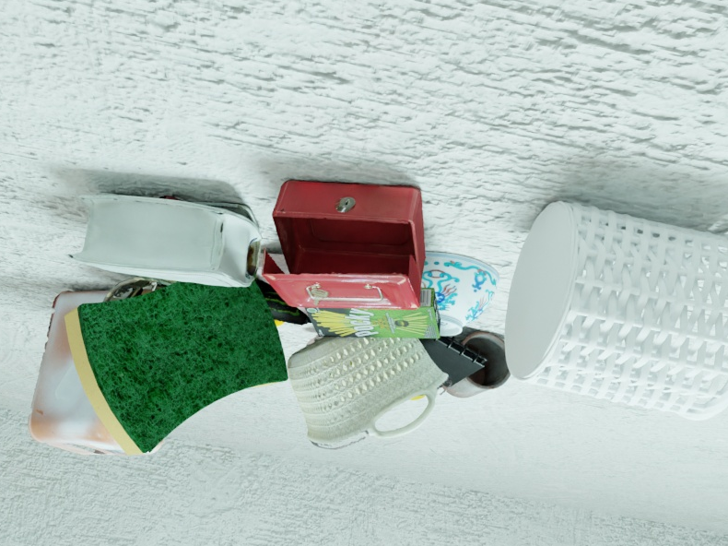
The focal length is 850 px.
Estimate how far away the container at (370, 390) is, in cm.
112.6
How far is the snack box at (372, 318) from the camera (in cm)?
98.7
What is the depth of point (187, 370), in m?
1.05
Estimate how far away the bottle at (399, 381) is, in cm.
152.2
